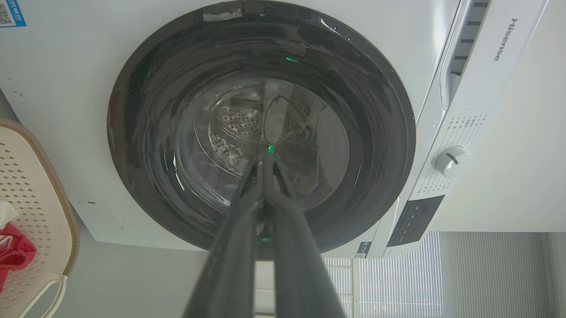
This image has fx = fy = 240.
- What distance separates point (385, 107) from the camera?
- 0.353 m
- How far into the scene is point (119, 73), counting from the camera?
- 0.351 m
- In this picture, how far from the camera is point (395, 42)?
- 0.328 m
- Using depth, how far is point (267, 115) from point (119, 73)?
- 0.246 m
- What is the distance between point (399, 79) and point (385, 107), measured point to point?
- 0.042 m
